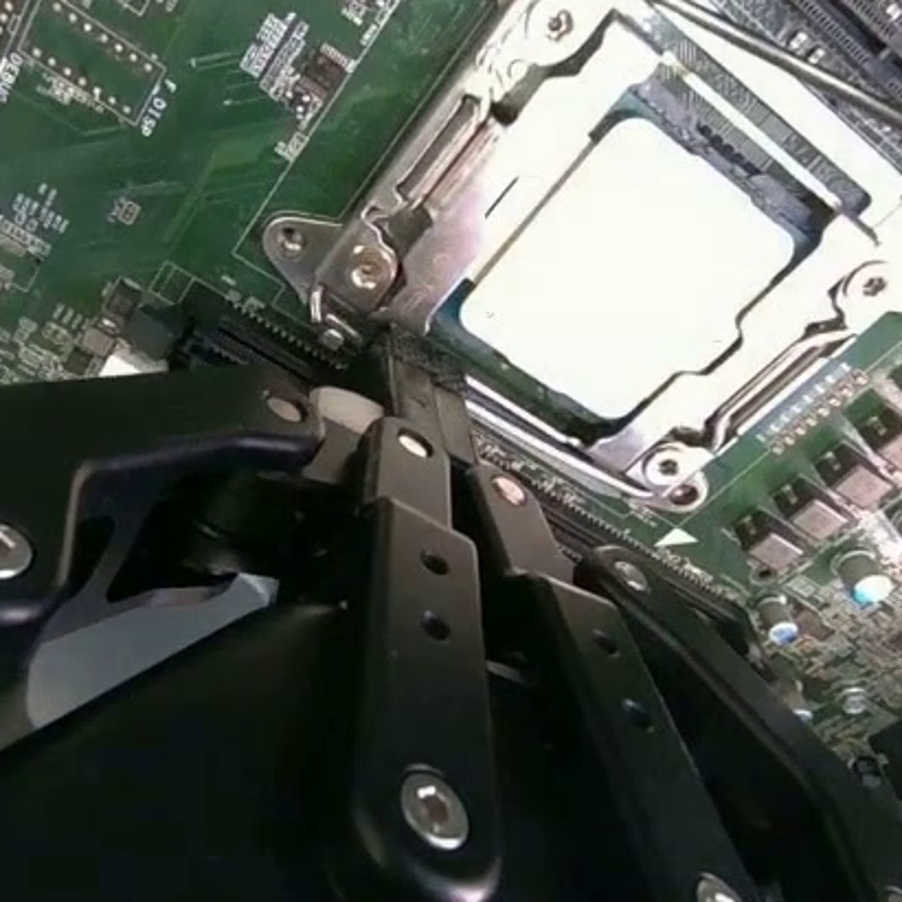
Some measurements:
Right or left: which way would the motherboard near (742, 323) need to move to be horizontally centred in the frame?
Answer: left
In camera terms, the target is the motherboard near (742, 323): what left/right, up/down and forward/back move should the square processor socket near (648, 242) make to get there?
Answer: right 19 millimetres, down 12 millimetres, forward 8 millimetres
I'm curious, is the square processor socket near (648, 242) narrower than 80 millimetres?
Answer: yes
